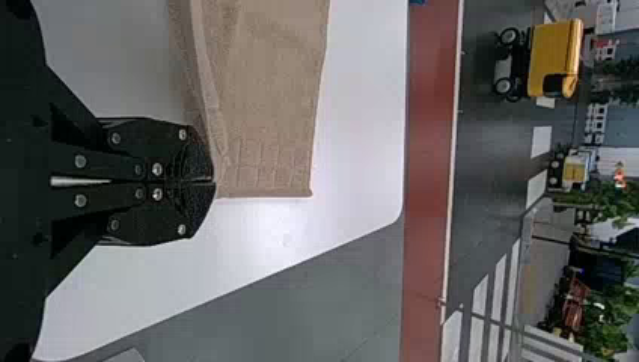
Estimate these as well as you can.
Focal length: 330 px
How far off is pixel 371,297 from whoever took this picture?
approximately 86.3 in

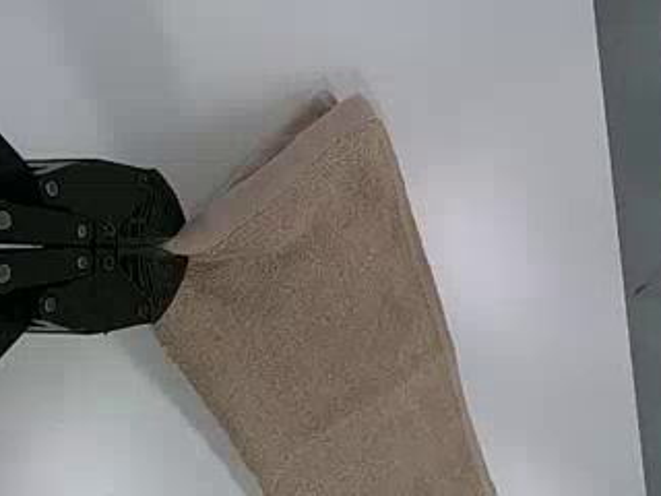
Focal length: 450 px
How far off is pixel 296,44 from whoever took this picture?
approximately 10.2 in

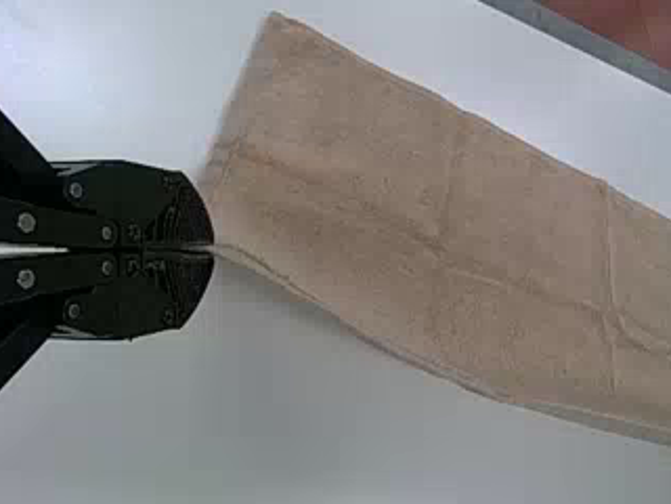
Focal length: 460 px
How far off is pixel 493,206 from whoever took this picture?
approximately 16.9 in

